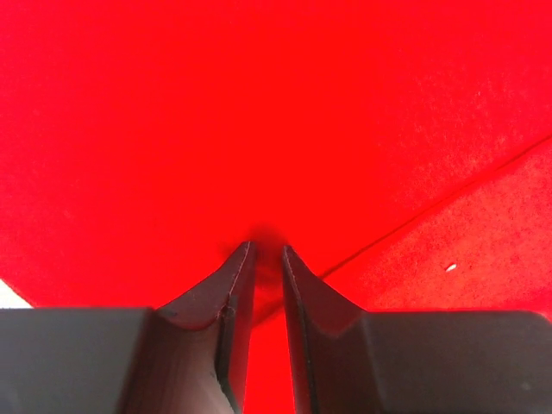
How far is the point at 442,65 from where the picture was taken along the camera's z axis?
0.115 meters

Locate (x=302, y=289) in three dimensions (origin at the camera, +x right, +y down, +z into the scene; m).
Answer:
(0.009, 0.022, 0.092)

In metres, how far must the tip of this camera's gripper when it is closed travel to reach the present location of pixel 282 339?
0.049

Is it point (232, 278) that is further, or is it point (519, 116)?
point (519, 116)

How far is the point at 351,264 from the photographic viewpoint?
5.86 inches

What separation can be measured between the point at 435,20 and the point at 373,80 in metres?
0.026

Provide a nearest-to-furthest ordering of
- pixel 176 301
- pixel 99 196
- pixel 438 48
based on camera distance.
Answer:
pixel 176 301 → pixel 438 48 → pixel 99 196

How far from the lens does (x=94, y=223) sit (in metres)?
0.146

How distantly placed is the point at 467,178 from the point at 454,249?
0.032 meters

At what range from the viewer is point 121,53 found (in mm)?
117

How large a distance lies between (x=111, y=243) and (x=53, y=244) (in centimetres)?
2.7

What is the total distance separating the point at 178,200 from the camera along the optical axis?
0.458 feet

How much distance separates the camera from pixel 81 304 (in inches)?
6.44

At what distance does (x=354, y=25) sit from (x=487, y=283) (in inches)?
4.89

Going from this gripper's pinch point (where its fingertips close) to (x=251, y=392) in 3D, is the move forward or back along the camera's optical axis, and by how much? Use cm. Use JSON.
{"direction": "forward", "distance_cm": 3.6}

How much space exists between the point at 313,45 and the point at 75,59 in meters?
0.084

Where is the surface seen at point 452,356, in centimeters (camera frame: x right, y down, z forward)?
(1.7, 1.3, 3.1)

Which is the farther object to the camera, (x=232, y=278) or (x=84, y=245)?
(x=84, y=245)

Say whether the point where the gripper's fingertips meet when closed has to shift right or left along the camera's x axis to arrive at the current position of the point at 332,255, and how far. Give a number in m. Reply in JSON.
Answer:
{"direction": "right", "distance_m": 0.029}

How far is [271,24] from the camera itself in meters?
0.112

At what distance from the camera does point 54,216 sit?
145 millimetres

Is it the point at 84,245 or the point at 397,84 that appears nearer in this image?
the point at 397,84

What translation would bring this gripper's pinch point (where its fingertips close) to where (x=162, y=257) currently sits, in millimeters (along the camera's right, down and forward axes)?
(-46, 3, 2)

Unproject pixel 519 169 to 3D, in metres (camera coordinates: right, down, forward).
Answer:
(0.097, -0.016, 0.129)

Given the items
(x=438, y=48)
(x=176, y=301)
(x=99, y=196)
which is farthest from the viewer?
(x=99, y=196)

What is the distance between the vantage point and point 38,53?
118 mm

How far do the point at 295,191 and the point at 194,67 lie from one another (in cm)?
5.9
